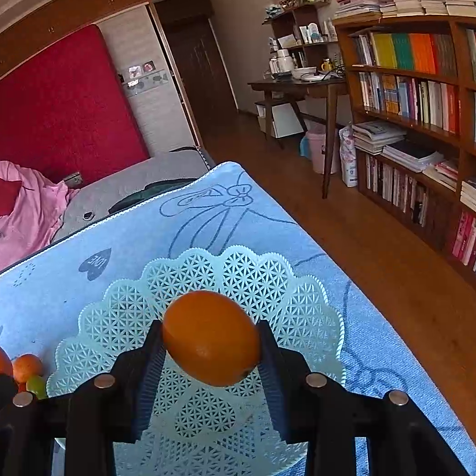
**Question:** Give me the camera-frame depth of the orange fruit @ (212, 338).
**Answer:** About 10.0 cm.

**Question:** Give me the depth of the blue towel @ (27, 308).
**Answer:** About 38.6 cm.

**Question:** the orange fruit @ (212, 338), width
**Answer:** About 4.2 cm.

